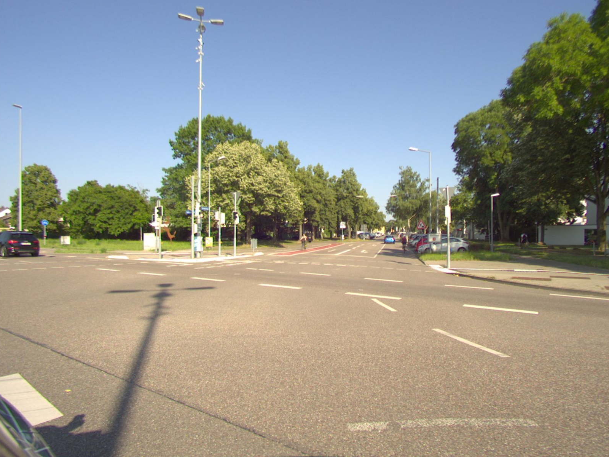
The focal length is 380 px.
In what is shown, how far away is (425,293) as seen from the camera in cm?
1026

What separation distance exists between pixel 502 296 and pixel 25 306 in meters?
11.0

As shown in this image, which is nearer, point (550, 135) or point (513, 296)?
point (513, 296)

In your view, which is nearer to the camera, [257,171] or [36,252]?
[36,252]

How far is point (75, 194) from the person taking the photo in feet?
222

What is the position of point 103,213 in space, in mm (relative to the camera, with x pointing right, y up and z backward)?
(-35220, 2529, -67385)

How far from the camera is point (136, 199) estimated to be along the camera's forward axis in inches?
2810

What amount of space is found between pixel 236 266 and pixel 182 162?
181 feet

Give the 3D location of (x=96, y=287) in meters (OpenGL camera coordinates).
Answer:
(-5.72, -1.59, -10.58)

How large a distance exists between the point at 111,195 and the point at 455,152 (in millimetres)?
60191

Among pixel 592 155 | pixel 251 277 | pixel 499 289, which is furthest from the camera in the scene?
pixel 592 155

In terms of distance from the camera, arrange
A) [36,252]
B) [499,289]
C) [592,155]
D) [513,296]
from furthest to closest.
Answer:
[592,155] > [36,252] > [499,289] > [513,296]

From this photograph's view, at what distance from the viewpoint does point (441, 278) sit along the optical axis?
14.6 meters

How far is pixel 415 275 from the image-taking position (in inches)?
620

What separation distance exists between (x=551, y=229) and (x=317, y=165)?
3945cm

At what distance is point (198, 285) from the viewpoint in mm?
11382

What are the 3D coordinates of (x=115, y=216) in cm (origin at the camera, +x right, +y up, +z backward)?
(-3345, 199, -6812)

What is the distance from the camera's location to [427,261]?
24586mm

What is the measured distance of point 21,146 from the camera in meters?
33.4

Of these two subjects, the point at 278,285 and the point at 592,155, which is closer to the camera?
the point at 278,285

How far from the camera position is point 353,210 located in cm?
7730

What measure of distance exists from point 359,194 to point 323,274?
201 ft

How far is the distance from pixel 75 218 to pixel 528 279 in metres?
70.5
